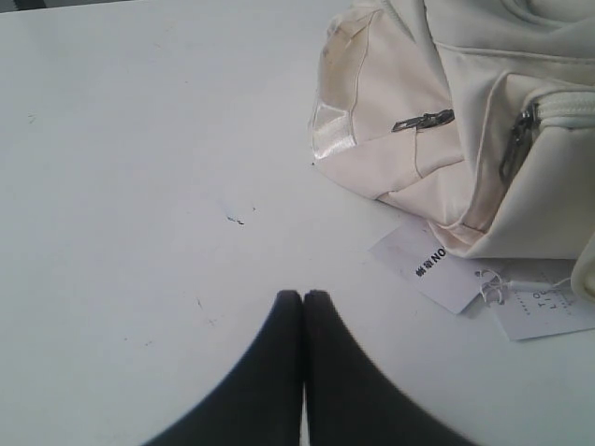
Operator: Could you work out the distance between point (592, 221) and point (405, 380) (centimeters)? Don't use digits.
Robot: twelve centimetres
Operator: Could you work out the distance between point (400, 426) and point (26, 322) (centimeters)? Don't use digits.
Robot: twenty-seven centimetres
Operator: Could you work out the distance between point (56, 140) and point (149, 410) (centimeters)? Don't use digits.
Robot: twenty-eight centimetres
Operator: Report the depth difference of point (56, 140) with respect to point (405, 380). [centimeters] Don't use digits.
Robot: seventeen centimetres
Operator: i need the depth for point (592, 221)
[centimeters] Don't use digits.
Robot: twenty-one centimetres
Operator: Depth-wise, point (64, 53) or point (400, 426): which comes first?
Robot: point (400, 426)
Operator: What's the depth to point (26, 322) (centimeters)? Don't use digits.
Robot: twenty-seven centimetres
